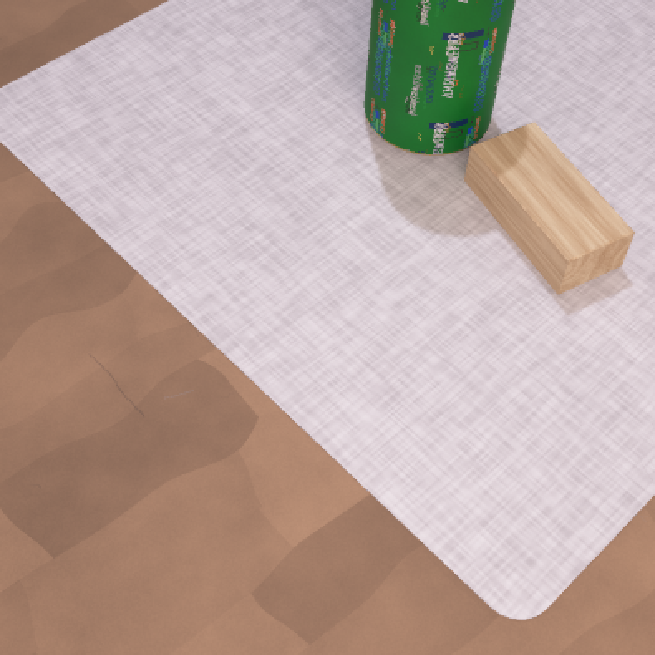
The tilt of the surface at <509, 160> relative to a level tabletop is 0 deg.
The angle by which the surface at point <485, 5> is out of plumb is 0 deg.
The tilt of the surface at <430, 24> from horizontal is 90 deg.
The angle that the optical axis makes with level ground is 55 deg.
